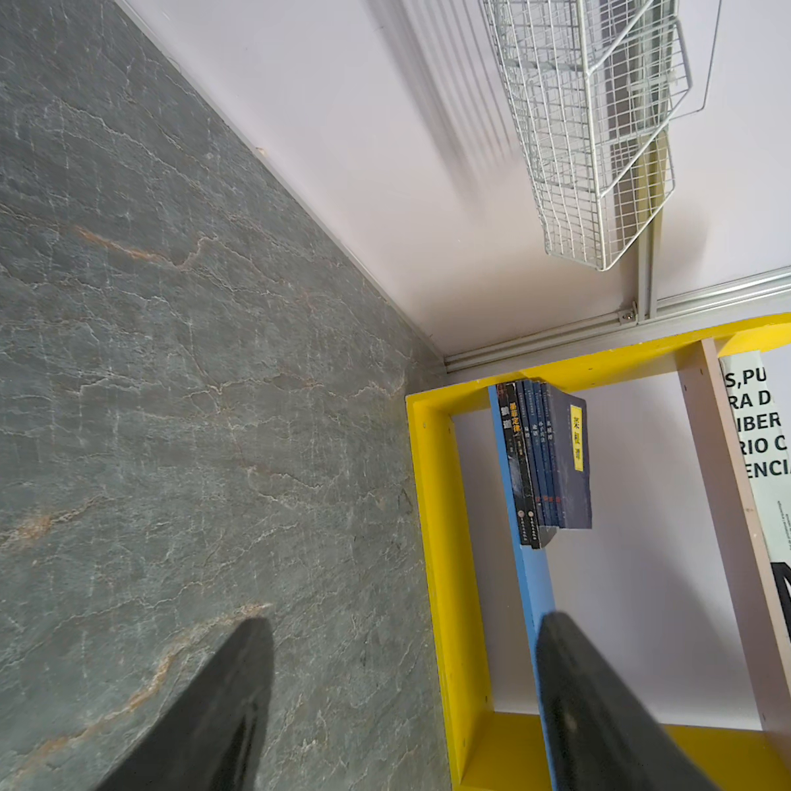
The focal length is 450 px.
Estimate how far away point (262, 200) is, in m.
0.461
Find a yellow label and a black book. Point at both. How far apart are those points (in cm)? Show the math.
Yellow label: at (576, 410), depth: about 67.2 cm
Black book: at (505, 391), depth: about 61.0 cm
Offset in the image plane: about 12.4 cm
Depth offset = 67.2 - 61.0 = 6.2 cm
Straight-line distance = sqrt(offset in the image plane^2 + depth offset^2) = sqrt(12.4^2 + 6.2^2) = 13.9 cm
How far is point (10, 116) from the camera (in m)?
0.257
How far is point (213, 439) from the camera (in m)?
0.345
